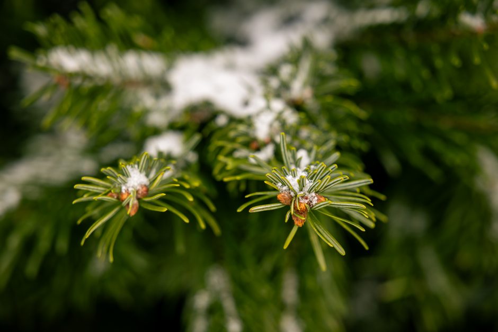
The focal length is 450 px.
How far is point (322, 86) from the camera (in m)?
0.172
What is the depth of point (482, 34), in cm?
16.8
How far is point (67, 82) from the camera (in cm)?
17.2
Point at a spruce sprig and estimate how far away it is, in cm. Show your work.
Location: (138, 194)
Edges: (72, 203), (206, 196)
Size in pixels = sqrt((206 - 72)^2 + (203 - 196)^2) = 134 px
True size: about 3.9 cm
Depth = focal length * true size / size in pixels = 450 * 3.9 / 134 = 13.1 cm
